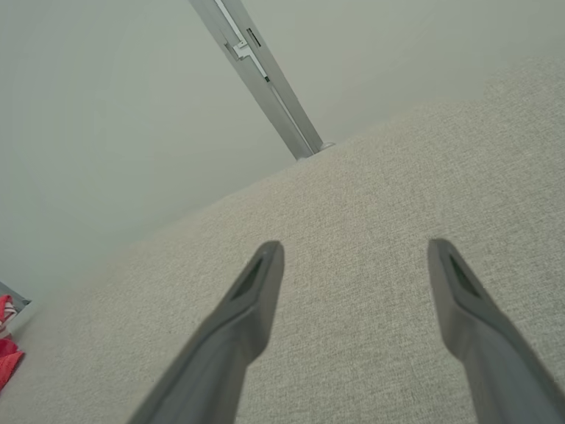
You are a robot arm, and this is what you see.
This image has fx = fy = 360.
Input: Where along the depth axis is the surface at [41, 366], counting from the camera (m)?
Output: 0.423 m
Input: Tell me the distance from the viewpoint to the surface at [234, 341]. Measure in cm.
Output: 7.7 cm
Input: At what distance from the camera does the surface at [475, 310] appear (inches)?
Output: 2.9 in
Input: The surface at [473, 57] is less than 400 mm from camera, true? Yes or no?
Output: No
